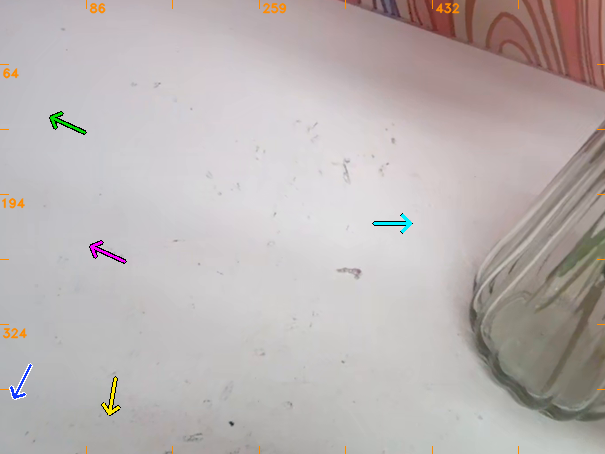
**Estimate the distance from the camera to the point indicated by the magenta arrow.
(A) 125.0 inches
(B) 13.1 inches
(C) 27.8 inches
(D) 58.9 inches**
B

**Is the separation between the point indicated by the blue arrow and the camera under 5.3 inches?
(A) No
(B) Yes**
A

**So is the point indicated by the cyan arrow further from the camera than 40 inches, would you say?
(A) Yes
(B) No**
B

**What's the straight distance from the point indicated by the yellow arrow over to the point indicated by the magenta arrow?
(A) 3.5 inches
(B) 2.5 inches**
A

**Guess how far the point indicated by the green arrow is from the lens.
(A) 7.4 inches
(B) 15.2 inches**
B

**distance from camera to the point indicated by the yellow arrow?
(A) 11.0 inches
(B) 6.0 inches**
A

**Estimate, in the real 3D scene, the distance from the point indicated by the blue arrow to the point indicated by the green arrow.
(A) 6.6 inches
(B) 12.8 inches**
A

